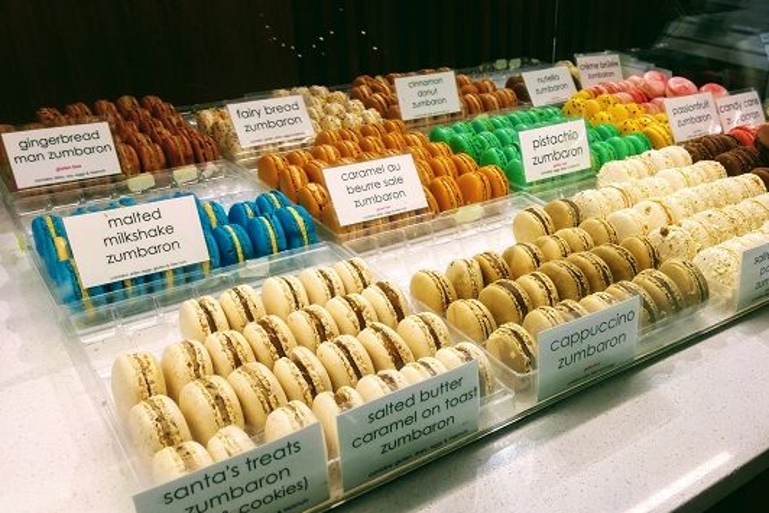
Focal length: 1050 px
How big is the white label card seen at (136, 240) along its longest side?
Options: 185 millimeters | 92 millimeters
92 millimeters
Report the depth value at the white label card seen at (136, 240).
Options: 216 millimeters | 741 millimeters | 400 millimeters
741 millimeters
